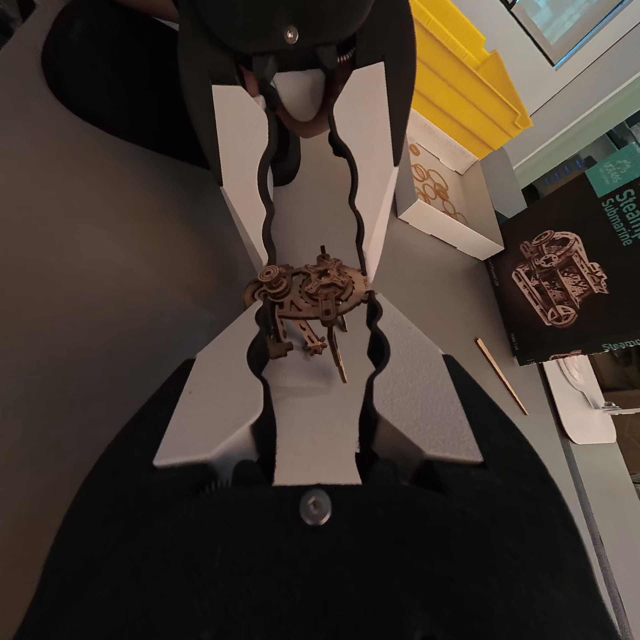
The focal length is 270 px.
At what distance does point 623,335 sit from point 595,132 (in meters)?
3.489

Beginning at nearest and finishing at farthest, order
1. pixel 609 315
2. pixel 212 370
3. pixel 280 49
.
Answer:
pixel 212 370 < pixel 280 49 < pixel 609 315

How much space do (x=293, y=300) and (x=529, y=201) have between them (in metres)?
4.055

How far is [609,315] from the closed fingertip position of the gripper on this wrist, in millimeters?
320

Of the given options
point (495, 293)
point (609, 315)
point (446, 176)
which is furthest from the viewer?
point (446, 176)

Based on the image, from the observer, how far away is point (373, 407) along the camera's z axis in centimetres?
7.4

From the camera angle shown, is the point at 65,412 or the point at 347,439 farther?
the point at 347,439

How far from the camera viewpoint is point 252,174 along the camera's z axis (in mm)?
134

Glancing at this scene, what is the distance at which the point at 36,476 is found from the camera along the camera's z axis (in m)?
0.118

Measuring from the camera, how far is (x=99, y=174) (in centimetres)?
17.5

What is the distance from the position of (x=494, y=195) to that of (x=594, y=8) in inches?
121.22

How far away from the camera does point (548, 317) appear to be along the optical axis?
31.9 centimetres

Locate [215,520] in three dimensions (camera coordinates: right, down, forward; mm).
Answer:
(-19, 36, 48)

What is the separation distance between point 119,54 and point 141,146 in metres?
0.065

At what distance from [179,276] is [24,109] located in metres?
0.136

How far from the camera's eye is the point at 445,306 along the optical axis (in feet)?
1.031

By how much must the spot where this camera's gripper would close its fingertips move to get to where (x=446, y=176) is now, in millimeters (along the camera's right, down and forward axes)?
(207, -219, 282)

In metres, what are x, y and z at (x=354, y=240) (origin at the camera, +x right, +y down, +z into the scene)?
(0.035, -0.081, 0.275)

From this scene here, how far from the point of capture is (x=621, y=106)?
2239mm

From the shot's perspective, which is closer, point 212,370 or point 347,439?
point 212,370

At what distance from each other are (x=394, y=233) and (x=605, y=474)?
43.0cm

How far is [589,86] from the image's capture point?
2230mm

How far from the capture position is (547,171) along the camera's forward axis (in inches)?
115.82

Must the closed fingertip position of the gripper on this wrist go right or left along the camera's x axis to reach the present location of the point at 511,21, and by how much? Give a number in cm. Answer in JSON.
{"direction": "right", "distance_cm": 144.3}

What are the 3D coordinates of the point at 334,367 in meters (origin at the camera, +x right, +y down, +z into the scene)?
(0.011, 0.038, 0.212)

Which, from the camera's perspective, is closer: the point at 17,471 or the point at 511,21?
the point at 17,471

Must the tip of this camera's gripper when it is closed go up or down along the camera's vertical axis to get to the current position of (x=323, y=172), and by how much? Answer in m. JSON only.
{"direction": "up", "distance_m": 0.146}
